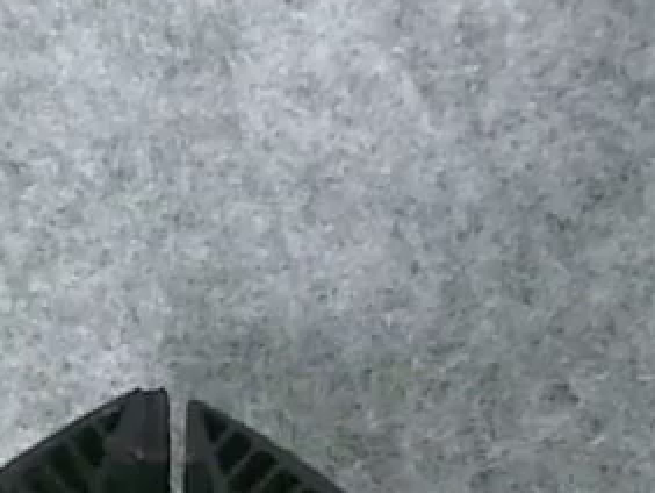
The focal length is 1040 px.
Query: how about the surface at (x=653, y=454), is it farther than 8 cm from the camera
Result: yes
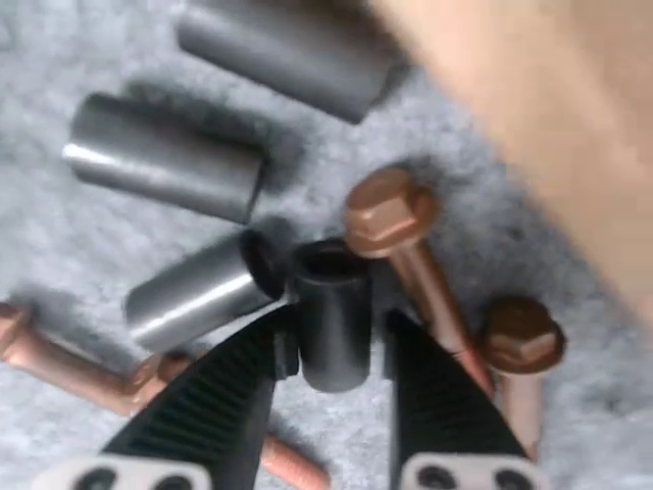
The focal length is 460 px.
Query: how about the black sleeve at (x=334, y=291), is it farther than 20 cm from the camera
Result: no
